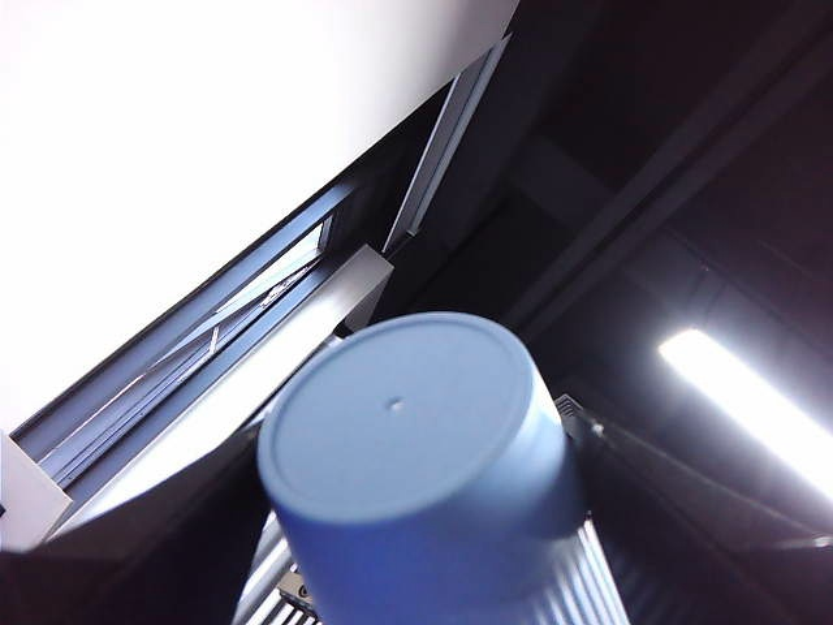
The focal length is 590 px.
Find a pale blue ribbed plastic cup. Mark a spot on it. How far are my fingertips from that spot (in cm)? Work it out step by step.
Where the fingertips would meet: at (425, 432), depth ≈ 13.3 cm
Pale blue ribbed plastic cup: at (414, 458), depth ≈ 10.0 cm
Ahead = object depth - fingertip depth = 10.0 - 13.3 = -3.3 cm
Right of the fingertips ≈ -0.2 cm
Down from the fingertips ≈ -0.2 cm
Distance = √(ahead² + right² + down²) = √((-3.3)² + (-0.2)² + (-0.2)²) = 3.3 cm
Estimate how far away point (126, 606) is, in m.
0.079
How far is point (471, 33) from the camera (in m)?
1.468
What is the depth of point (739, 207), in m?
2.155
